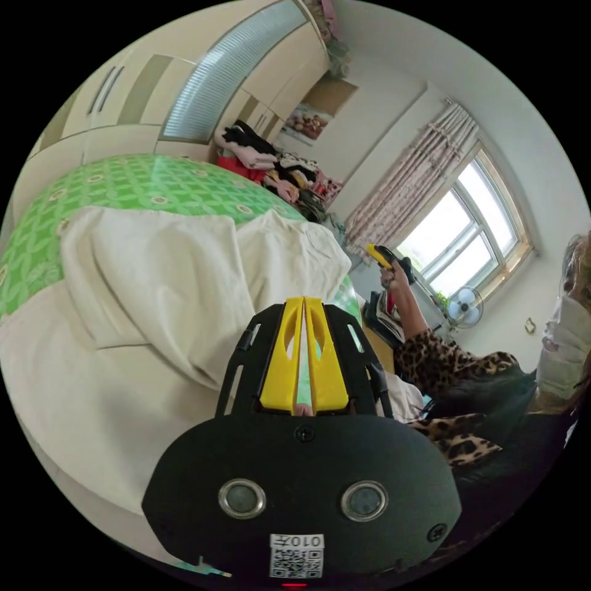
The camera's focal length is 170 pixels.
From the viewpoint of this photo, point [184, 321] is 0.19 metres away.
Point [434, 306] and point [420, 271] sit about 0.59 metres from each other.
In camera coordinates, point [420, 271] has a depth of 2.23 metres.
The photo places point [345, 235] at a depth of 1.85 metres.
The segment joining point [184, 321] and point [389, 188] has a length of 2.02 metres.
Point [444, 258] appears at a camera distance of 1.94 metres.
